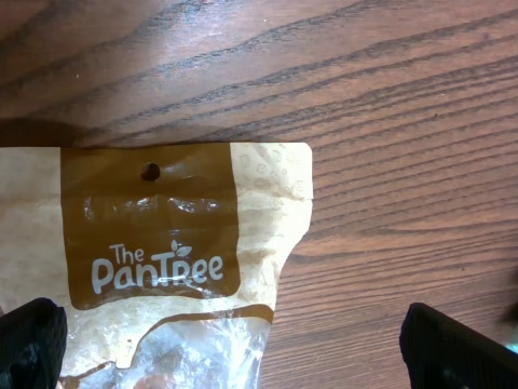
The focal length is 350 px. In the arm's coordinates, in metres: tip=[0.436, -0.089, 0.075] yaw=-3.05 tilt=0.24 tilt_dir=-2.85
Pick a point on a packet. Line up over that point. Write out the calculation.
Packet: pixel (147, 236)
Where the gripper would land: (194, 226)
Offset right in the picture ≈ -0.019 m
Offset up in the picture ≈ -0.001 m
Picture right, in the arm's axes = (cos(yaw), sin(yaw)) = (cos(-3.05), sin(-3.05)) = (-0.996, -0.091)
Picture up, in the arm's axes = (-sin(yaw), cos(yaw)) = (0.091, -0.996)
Move = offset right × picture right + offset up × picture up = -0.019 × (-0.996, -0.091) + (-0.001) × (0.091, -0.996) = (0.019, 0.003) m
Goal = tip + move = (0.436, -0.089) + (0.019, 0.003) = (0.455, -0.086) m
Length of the move = √(0.019² + 0.003²) = 0.019 m
Lined up to begin with (within 0.02 m)? 0.019 < 0.02, so yes
